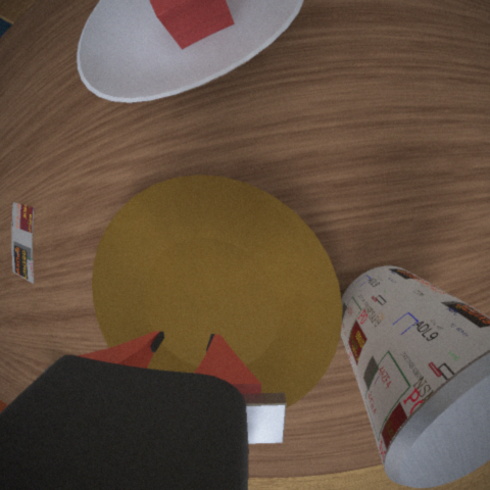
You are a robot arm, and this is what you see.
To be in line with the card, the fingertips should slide 0.227 metres left.
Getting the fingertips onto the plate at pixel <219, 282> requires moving 0.012 metres right, 0.016 metres up and 0.047 metres forward.
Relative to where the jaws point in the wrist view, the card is 0.039 metres up.
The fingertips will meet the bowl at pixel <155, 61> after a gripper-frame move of 0.044 metres left, 0.188 metres up and 0.062 metres forward.
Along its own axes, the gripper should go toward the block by 0.007 metres left and 0.203 metres up.
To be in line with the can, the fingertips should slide 0.085 metres right.
